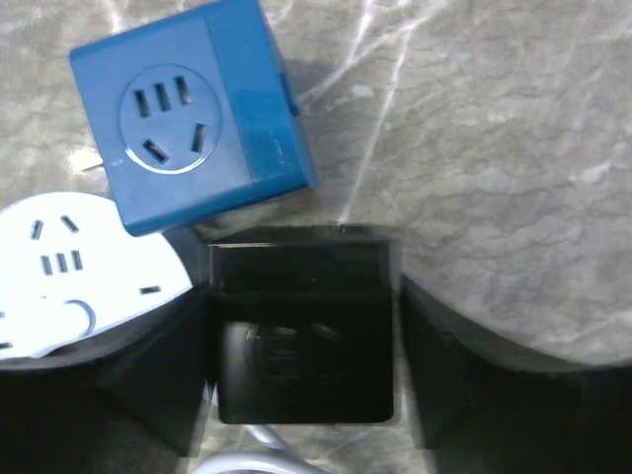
Question: Need depth of the point at [552, 54] from the camera.
Answer: about 0.162 meters

Question: Estimate the distance from the camera to the point at [307, 408].
Answer: about 0.115 meters

Question: Depth of the point at [196, 270] from the viewer?
Answer: about 0.157 meters

Question: What is the distance between the point at [196, 270] and the point at [306, 411], measured point to point?
Answer: about 0.074 meters

Question: Looking at this photo, is the point at [88, 420] farther from the camera than the point at [235, 360]? Write 1 for yes and 0 for no.
Answer: 0

Question: What distance separates the point at [87, 334] from the camera?
Answer: about 0.153 meters

Question: I want to know how far the point at [552, 54] is from the point at [87, 334].
Answer: about 0.223 meters

Question: How far apart are the point at [88, 420] and the point at [235, 360] in real space, point to point?
Answer: about 0.053 meters

